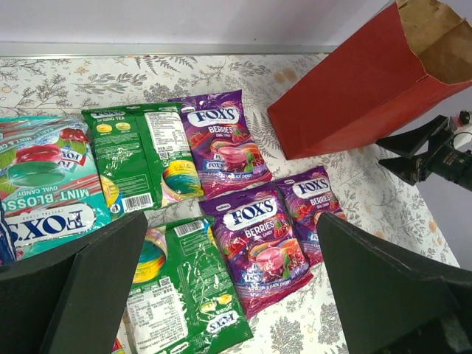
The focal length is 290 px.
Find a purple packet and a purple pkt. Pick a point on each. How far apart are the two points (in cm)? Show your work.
Purple packet: pixel (268, 263), depth ~ 41.5 cm
Purple pkt: pixel (230, 164), depth ~ 43.9 cm
Difference across the image ~ 15.6 cm
Depth difference = 43.9 - 41.5 = 2.4 cm
Distance = sqrt(difference across the image**2 + depth difference**2) = sqrt(15.6**2 + 2.4**2) = 15.8 cm
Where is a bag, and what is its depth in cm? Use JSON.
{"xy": [407, 60], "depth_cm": 34.1}
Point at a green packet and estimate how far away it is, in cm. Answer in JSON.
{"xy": [184, 306], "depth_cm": 33.3}
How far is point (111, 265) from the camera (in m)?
0.109
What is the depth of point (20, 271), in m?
0.072
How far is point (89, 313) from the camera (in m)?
0.093
